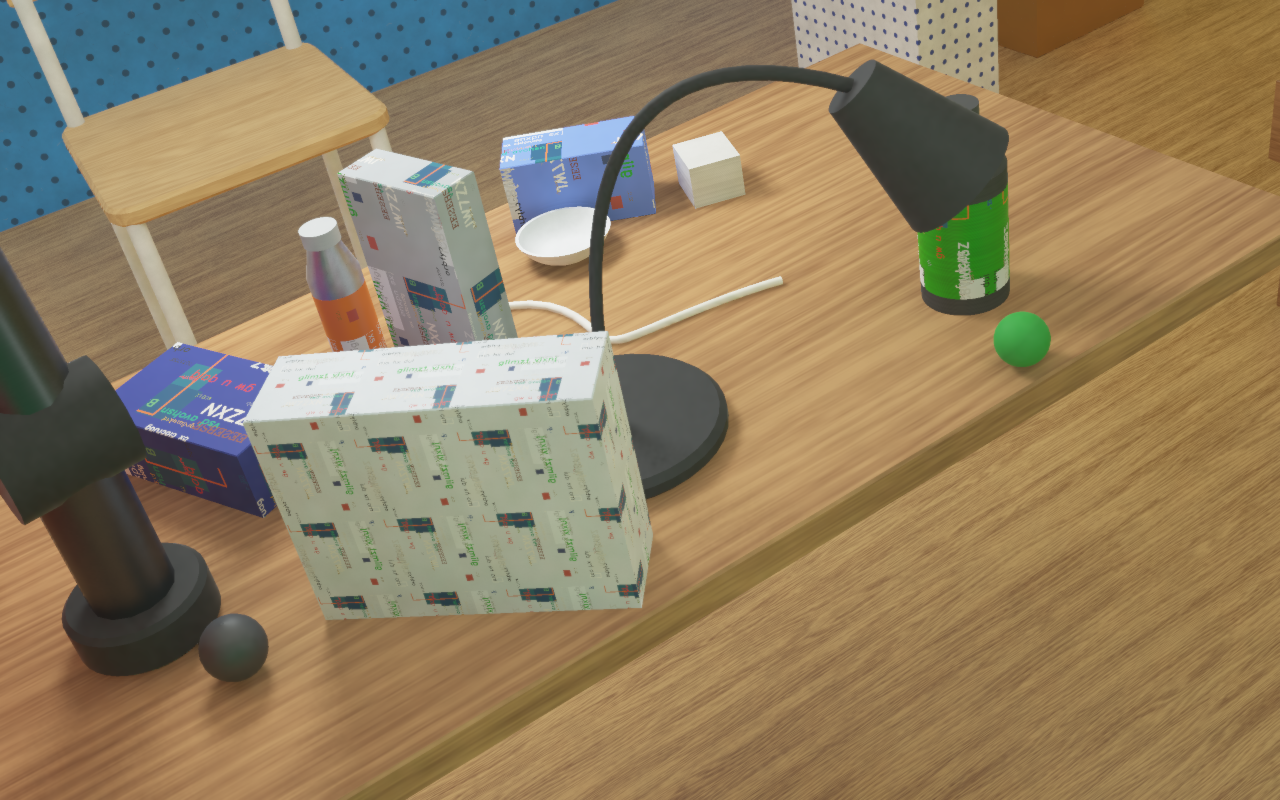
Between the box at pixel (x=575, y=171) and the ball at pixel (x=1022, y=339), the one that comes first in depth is the ball.
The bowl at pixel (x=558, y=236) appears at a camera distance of 1286 mm.
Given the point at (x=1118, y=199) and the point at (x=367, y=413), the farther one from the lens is the point at (x=1118, y=199).
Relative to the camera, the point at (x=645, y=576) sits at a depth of 912 mm.
